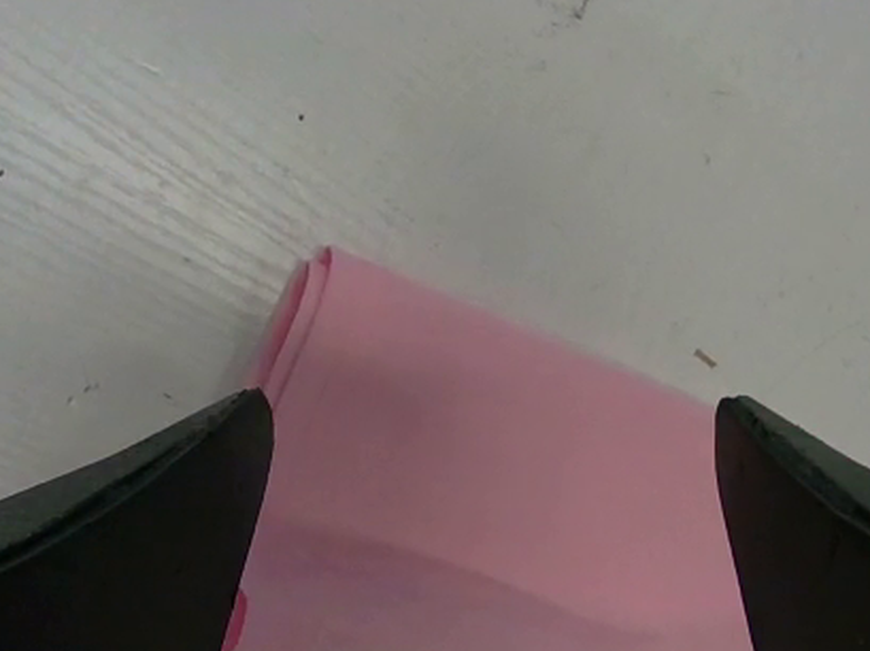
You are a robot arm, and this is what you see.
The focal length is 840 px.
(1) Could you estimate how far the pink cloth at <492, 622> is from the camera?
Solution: about 263 mm
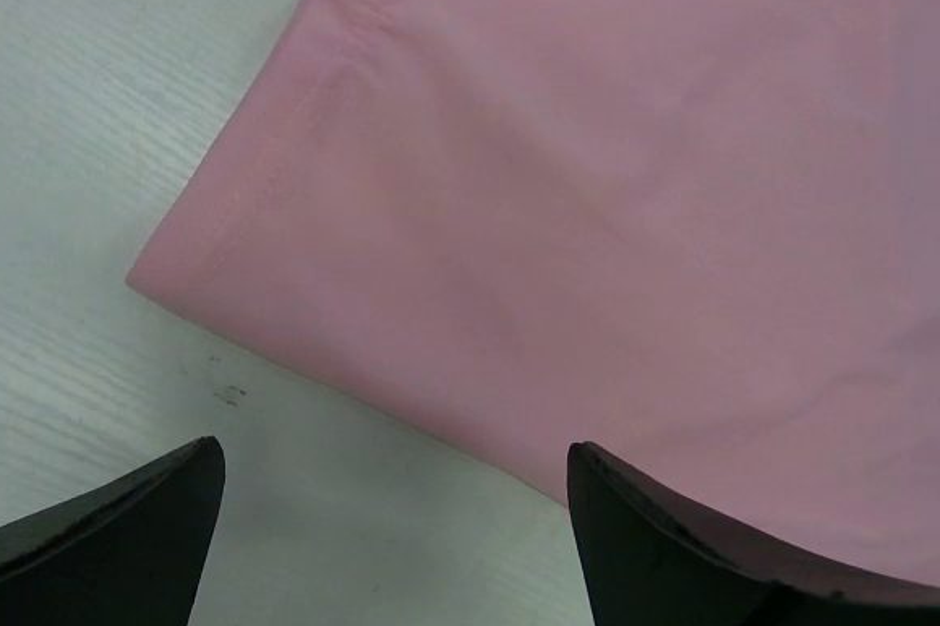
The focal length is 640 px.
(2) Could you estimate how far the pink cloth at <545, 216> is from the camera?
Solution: about 214 mm
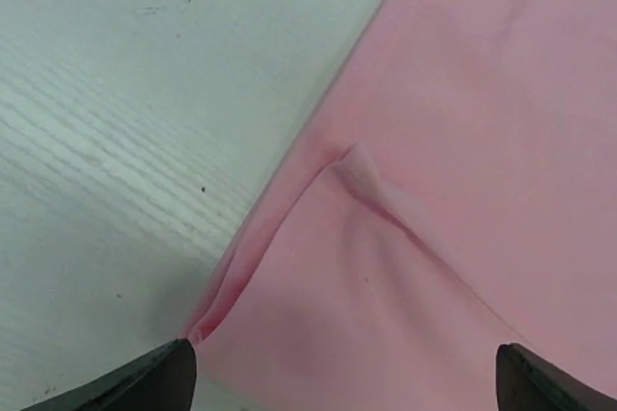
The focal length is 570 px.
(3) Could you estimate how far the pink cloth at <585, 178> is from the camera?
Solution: about 294 mm
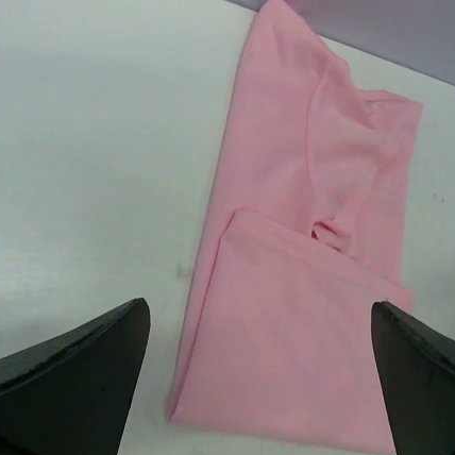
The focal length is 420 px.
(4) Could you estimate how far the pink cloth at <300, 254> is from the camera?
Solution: about 392 mm
